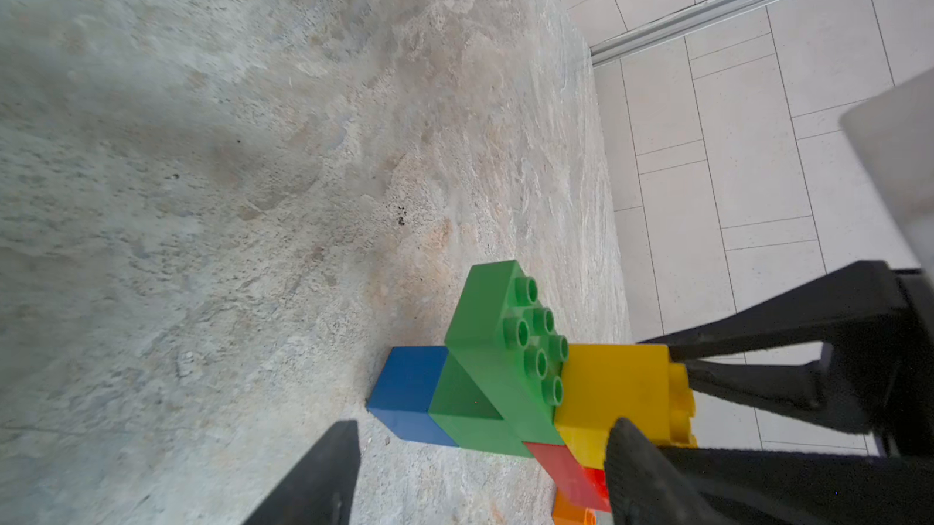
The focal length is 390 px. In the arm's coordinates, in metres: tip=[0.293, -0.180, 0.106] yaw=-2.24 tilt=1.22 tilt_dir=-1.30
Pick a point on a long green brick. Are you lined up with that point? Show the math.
Long green brick: at (505, 327)
Where the gripper would land if it went straight down: (259, 418)
Offset right in the image ≈ 0.014 m
Offset up in the image ≈ 0.024 m
Image right, in the arm's axes = (cos(yaw), sin(yaw)) = (cos(-2.24), sin(-2.24)) = (-0.620, -0.784)
Image up, in the arm's axes = (-sin(yaw), cos(yaw)) = (0.784, -0.620)
Move = offset right × image right + offset up × image up = 0.014 × (-0.620, -0.784) + 0.024 × (0.784, -0.620) = (0.010, -0.026) m
Target = tip + move = (0.293, -0.180) + (0.010, -0.026) = (0.303, -0.206) m
Distance to move = √(0.010² + (-0.026)²) = 0.028 m
Lined up (within 0.02 m)? 0.028 ≥ 0.02, so no
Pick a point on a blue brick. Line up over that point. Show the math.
Blue brick: at (411, 389)
Where the gripper would land if it went straight down: (259, 418)
Offset right in the image ≈ 0.054 m
Offset up in the image ≈ 0.008 m
Image right, in the arm's axes = (cos(yaw), sin(yaw)) = (cos(-2.24), sin(-2.24)) = (-0.620, -0.784)
Image up, in the arm's axes = (-sin(yaw), cos(yaw)) = (0.784, -0.620)
Move = offset right × image right + offset up × image up = 0.054 × (-0.620, -0.784) + 0.008 × (0.784, -0.620) = (-0.027, -0.047) m
Target = tip + move = (0.293, -0.180) + (-0.027, -0.047) = (0.266, -0.227) m
Distance to move = √((-0.027)² + (-0.047)²) = 0.054 m
Already lined up (within 0.02 m)? 0.054 ≥ 0.02, so no
